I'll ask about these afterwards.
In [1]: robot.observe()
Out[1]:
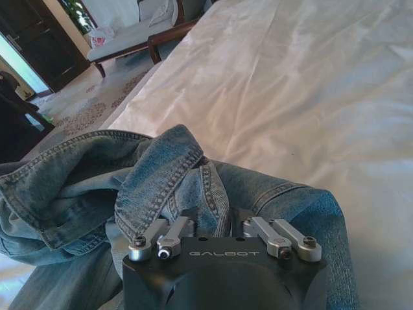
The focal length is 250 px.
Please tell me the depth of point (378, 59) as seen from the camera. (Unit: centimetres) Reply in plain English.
The camera depth at point (378, 59) is 50.7 cm.

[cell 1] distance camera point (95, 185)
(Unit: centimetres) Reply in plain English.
The distance between the lens and point (95, 185) is 30.4 cm.

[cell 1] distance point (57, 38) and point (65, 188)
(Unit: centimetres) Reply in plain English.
The Euclidean distance from point (57, 38) to point (65, 188) measures 505.1 cm.

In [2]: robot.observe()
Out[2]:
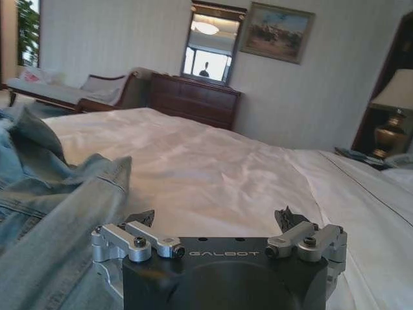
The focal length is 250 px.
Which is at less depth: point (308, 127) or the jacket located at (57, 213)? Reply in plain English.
Looking at point (308, 127) and the jacket located at (57, 213), what sits nearer the lens is the jacket located at (57, 213).

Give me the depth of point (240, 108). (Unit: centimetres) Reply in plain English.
From the viewpoint of this photo, point (240, 108) is 359.0 cm away.

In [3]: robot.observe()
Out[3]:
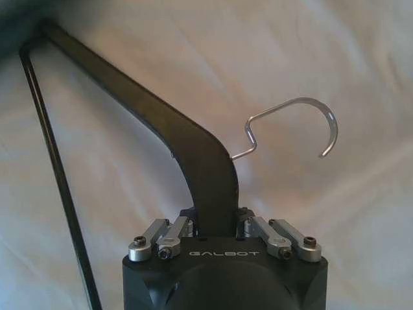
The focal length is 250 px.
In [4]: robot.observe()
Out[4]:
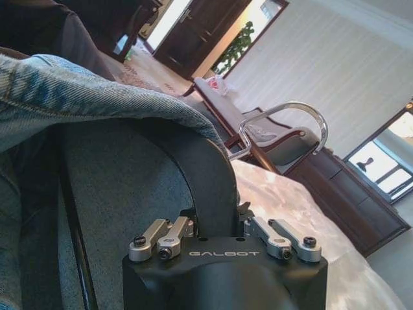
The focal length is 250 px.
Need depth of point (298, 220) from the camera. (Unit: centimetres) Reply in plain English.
In camera coordinates, point (298, 220) has a depth of 93.9 cm.

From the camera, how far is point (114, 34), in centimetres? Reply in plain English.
From the viewpoint of this photo, point (114, 34) is 299.3 cm away.

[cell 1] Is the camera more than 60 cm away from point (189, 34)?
yep

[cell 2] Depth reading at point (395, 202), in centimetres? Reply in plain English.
Point (395, 202) has a depth from the camera of 74.1 cm.

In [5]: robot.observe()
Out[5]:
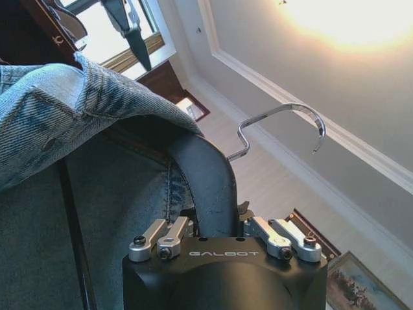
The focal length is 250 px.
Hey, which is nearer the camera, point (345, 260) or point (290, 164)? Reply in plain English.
Comparing point (345, 260) with point (290, 164), the nearer to the camera is point (345, 260).

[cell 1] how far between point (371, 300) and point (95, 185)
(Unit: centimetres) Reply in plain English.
Going straight from point (371, 300) to point (95, 185) covers 32.2 cm.

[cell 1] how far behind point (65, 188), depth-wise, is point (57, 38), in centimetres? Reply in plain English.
Relative to point (65, 188), point (57, 38) is further back by 396.0 cm.

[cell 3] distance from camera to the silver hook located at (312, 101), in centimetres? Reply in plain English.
The image puts the silver hook located at (312, 101) at a depth of 26.1 cm.

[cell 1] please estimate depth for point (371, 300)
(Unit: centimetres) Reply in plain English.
From where the picture was taken, point (371, 300) is about 25.2 cm away.

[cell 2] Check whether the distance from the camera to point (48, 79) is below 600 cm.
yep

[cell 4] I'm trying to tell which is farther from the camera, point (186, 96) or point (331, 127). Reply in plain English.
Between point (186, 96) and point (331, 127), the greater distance from the camera belongs to point (186, 96).

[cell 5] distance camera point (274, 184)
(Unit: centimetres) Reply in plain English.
From where the picture was taken, point (274, 184) is about 332.3 cm away.

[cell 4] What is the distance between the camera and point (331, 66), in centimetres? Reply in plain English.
The camera is separated from point (331, 66) by 342.4 cm.

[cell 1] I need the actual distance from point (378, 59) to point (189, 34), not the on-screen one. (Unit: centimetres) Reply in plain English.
The real-world distance between point (378, 59) and point (189, 34) is approximately 84.4 cm.

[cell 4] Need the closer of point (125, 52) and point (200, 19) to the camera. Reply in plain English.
In the comparison between point (125, 52) and point (200, 19), the closer to the camera is point (125, 52).

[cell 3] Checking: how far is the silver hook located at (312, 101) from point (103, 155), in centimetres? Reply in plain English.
As the crow flies, the silver hook located at (312, 101) to point (103, 155) is 21.6 cm.

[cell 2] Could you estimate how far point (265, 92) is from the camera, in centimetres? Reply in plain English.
Seen from the camera, point (265, 92) lies at a depth of 348.1 cm.

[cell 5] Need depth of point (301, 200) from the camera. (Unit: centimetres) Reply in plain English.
Point (301, 200) sits 311.7 cm from the camera.

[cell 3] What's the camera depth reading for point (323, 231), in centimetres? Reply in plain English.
The z-distance from the camera to point (323, 231) is 23.7 cm.

